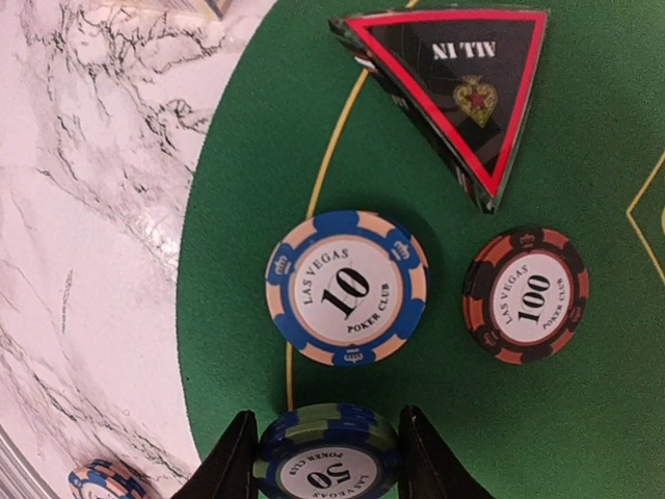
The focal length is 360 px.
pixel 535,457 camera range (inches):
3.9
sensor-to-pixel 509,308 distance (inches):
3.5
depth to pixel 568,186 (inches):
3.6
